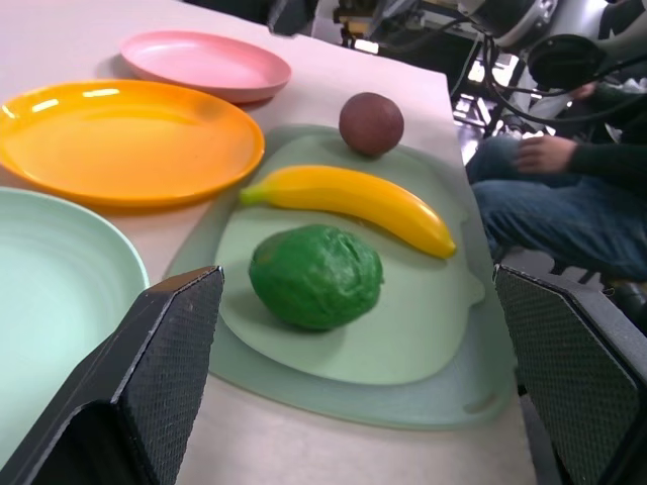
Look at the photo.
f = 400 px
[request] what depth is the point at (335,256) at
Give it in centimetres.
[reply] 19.1 centimetres
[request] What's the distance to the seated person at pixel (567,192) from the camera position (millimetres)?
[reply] 884 millimetres
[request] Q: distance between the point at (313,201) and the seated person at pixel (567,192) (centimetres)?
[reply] 81.1 centimetres
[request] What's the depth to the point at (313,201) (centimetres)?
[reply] 29.5 centimetres
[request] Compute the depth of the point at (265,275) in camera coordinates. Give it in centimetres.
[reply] 18.8 centimetres
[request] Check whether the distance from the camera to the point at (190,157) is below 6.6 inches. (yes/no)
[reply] no
